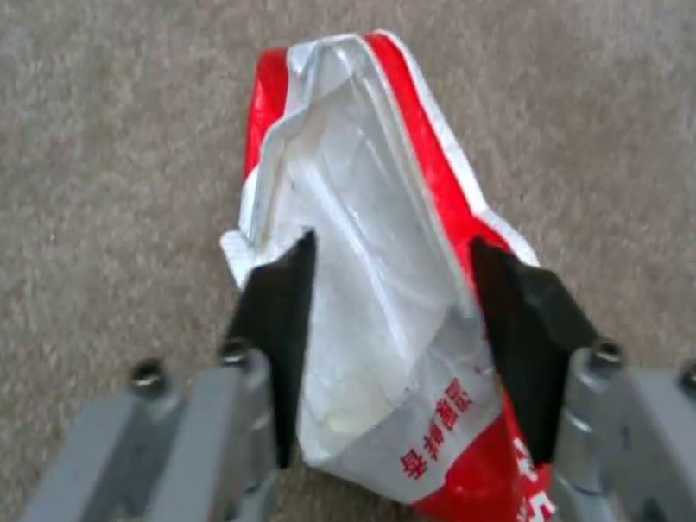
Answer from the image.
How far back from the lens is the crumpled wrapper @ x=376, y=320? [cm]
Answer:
12.9 cm
